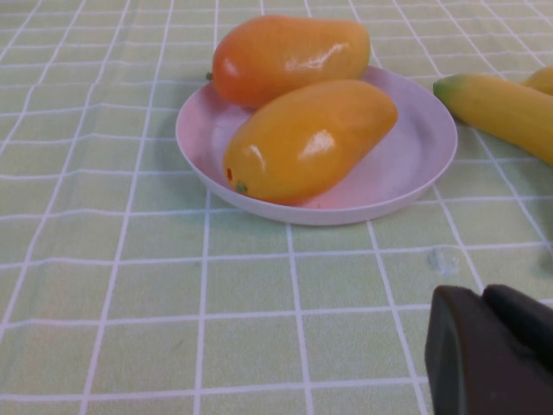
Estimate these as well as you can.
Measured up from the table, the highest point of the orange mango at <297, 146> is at 5.8 cm.
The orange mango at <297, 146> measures 6.4 cm across.
